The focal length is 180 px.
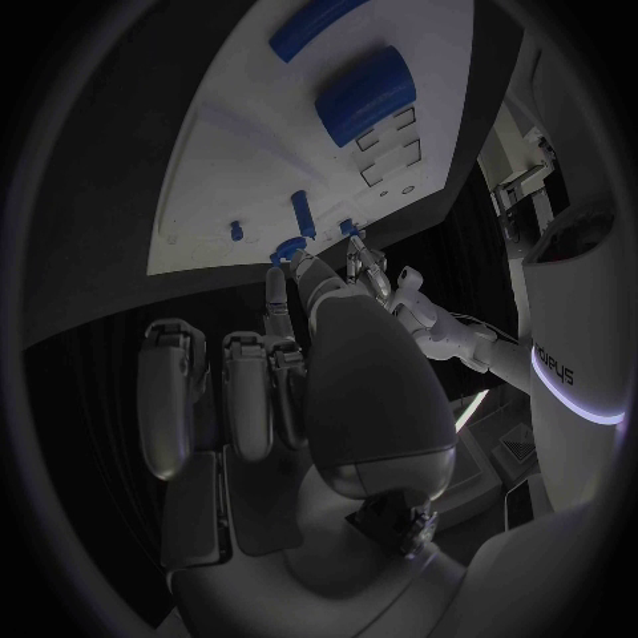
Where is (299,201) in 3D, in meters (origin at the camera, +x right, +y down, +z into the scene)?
(-0.016, -0.096, 0.166)

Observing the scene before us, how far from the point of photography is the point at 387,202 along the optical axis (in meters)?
0.278

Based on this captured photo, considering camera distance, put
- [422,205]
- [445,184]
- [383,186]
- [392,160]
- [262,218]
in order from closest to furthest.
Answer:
[392,160] < [262,218] < [383,186] < [445,184] < [422,205]

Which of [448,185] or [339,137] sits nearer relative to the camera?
[339,137]

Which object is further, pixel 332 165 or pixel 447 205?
pixel 447 205

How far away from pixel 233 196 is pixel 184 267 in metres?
0.163

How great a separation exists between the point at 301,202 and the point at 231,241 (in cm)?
12.2

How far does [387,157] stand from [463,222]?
129.7 centimetres

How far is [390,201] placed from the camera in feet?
0.910

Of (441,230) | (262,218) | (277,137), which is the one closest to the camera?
(277,137)

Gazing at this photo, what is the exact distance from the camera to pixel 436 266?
1.000 metres

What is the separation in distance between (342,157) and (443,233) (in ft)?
3.953

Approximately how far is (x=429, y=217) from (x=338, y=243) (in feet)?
1.061

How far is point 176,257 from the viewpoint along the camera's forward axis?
18.8cm

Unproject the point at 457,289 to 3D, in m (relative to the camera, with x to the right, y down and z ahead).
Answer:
(0.968, -0.158, 0.976)

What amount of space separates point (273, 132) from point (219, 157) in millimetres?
42

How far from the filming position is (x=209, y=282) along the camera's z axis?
0.337 m

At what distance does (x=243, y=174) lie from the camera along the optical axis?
11.3cm

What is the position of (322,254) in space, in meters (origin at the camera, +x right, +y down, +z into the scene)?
(0.019, -0.148, 0.504)

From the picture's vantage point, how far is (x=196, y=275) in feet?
0.901

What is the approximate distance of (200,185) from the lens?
100 mm

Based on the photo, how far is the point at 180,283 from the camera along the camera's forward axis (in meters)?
0.269

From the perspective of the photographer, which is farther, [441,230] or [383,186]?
[441,230]
